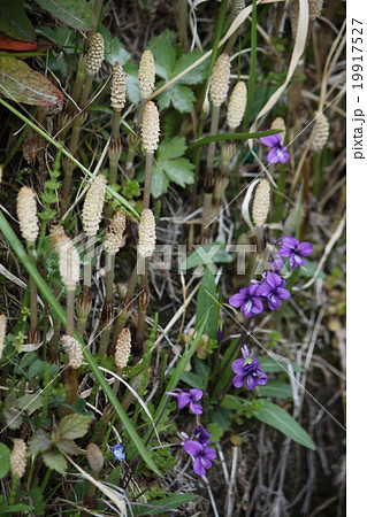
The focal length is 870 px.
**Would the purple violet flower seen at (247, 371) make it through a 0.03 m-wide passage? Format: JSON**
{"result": true}

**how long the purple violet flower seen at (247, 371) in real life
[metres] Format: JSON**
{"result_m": 0.021}

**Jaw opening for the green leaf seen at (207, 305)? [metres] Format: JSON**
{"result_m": 0.011}

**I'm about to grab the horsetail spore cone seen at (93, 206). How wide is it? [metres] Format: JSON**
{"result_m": 0.009}

